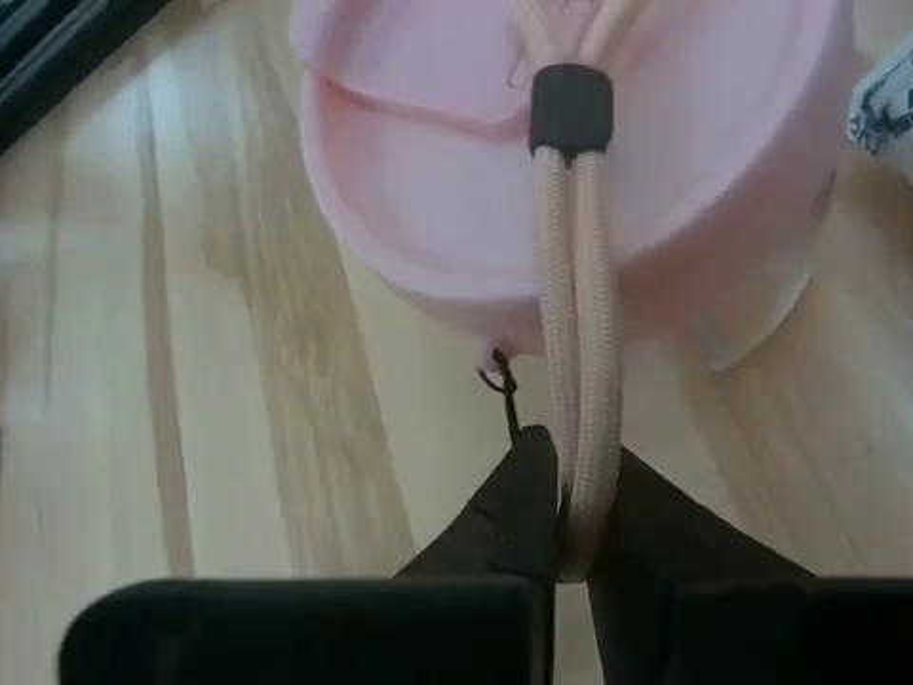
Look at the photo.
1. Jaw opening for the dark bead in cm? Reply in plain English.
The real width of the dark bead is roughly 1.2 centimetres.
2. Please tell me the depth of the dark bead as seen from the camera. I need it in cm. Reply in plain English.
Seen from the camera, the dark bead lies at a depth of 8.7 centimetres.
